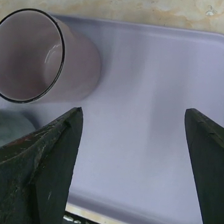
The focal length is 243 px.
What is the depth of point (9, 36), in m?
0.244
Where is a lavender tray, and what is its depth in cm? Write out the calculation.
Position in the image: (159, 116)
Edges: (96, 211), (127, 23)
Size in pixels = sqrt((127 - 96)**2 + (211 - 23)**2) = 191 px
Real size ~ 22.2 cm
Distance from the camera = focal length * real size / size in pixels = 243 * 22.2 / 191 = 28.2 cm
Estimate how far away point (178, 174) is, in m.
0.261
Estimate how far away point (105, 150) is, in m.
0.283
